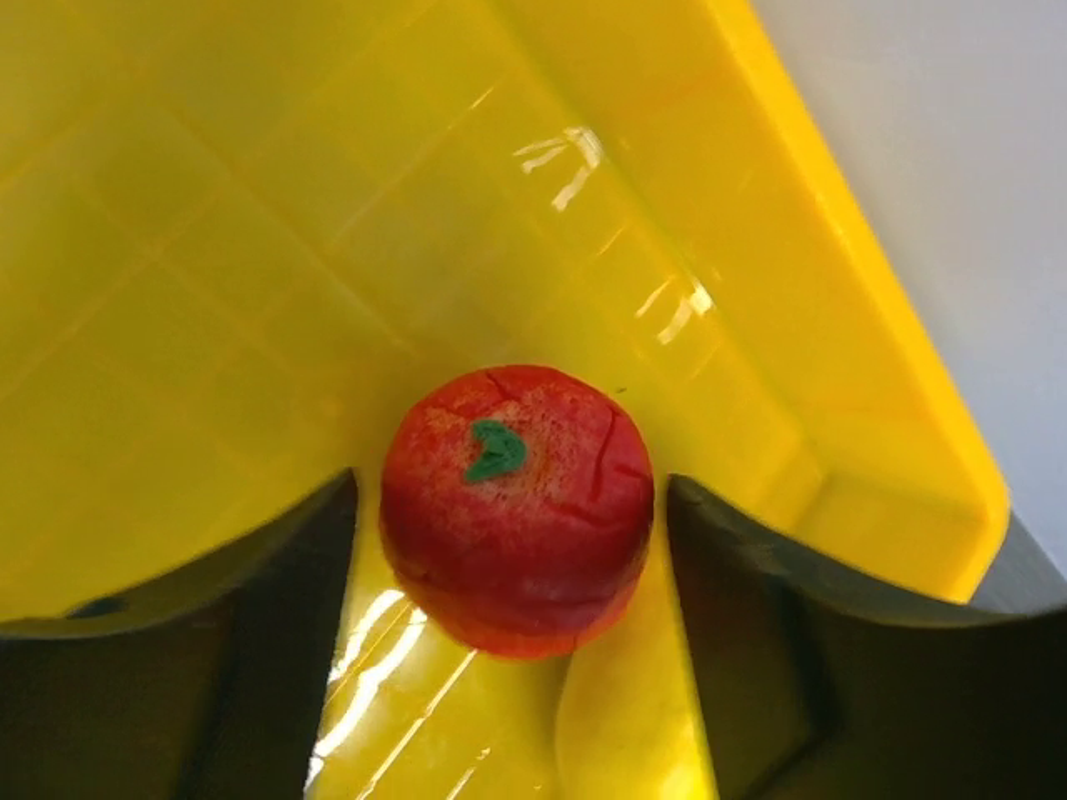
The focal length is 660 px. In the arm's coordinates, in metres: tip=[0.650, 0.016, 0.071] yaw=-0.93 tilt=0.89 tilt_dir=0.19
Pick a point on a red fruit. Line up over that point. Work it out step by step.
Red fruit: pixel (525, 552)
Where the gripper would land: (520, 483)
Gap right in the picture ≈ -0.010 m
Gap up in the picture ≈ -0.007 m
Picture right, in the arm's axes = (cos(yaw), sin(yaw)) = (cos(-0.93), sin(-0.93)) = (0.598, -0.802)
Picture up, in the arm's axes = (-sin(yaw), cos(yaw)) = (0.802, 0.598)
Move = gap right * picture right + gap up * picture up = -0.010 * (0.598, -0.802) + (-0.007) * (0.802, 0.598) = (-0.012, 0.004) m
New position = tip + move = (0.650, 0.016) + (-0.012, 0.004) = (0.638, 0.020) m
Distance to move = sqrt((-0.012)^2 + 0.004^2) = 0.013 m
Already lined up (within 0.02 m)? 0.013 < 0.02, so yes
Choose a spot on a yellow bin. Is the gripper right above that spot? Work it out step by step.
Yellow bin: pixel (867, 334)
Where the gripper would land: (520, 483)
Gap right in the picture ≈ 0.101 m
Gap up in the picture ≈ 0.035 m
Picture right, in the arm's axes = (cos(yaw), sin(yaw)) = (cos(-0.93), sin(-0.93)) = (0.598, -0.802)
Picture up, in the arm's axes = (-sin(yaw), cos(yaw)) = (0.802, 0.598)
Move = gap right * picture right + gap up * picture up = 0.101 * (0.598, -0.802) + 0.035 * (0.802, 0.598) = (0.088, -0.060) m
New position = tip + move = (0.650, 0.016) + (0.088, -0.060) = (0.738, -0.044) m
Distance to move = sqrt(0.088^2 + (-0.060)^2) = 0.107 m
Lined up (within 0.02 m)? 0.107 >= 0.02, so no
